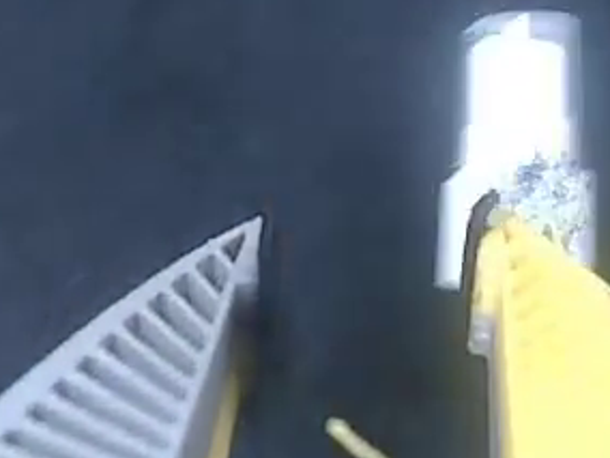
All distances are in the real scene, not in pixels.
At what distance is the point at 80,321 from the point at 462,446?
0.07 metres

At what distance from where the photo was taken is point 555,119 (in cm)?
14.8

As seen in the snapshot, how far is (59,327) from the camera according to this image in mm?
166

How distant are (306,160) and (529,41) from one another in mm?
42

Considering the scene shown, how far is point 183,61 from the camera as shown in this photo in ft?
0.53

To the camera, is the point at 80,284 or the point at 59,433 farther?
the point at 80,284

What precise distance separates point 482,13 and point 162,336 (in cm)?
8.1

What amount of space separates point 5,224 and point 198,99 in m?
0.04

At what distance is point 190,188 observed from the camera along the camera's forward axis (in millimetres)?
163

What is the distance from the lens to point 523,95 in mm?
148

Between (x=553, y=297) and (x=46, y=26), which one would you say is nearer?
(x=553, y=297)

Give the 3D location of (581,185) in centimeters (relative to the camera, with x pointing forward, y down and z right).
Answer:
(14.8, -0.6, 4.3)

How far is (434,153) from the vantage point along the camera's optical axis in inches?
6.36

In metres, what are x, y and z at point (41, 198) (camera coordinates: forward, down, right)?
(0.164, -0.005, -0.043)

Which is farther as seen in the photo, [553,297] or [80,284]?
[80,284]

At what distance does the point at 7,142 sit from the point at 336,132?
0.05m

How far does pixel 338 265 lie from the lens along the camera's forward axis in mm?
163

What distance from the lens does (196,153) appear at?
0.16 meters

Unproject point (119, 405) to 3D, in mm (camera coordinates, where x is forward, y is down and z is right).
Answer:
(103, 17, -18)

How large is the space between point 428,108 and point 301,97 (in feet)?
0.07

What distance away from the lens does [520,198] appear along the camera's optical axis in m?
0.15
